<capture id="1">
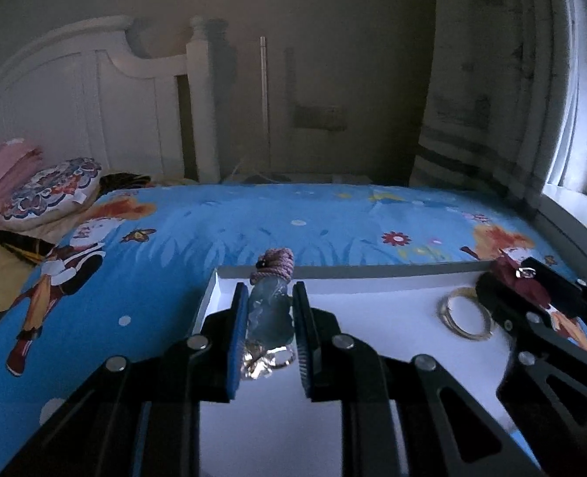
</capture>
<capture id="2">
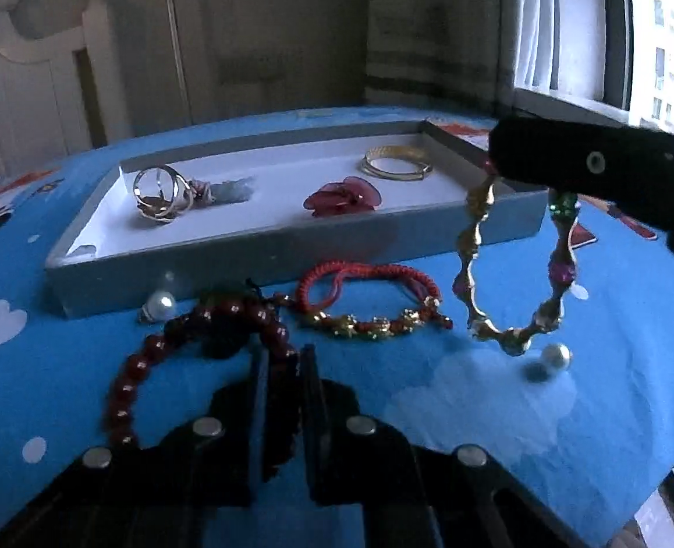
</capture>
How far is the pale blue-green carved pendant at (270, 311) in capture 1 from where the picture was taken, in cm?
Around 11.0 centimetres.
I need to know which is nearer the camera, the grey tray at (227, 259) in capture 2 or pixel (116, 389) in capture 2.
Pixel (116, 389) in capture 2.
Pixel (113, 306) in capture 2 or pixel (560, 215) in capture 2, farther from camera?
Pixel (113, 306) in capture 2.
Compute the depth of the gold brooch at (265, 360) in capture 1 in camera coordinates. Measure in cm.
Around 17.8 centimetres.
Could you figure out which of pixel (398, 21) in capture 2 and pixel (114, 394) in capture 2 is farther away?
Pixel (398, 21) in capture 2.
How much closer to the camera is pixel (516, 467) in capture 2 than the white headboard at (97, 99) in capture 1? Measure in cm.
58.9 centimetres.
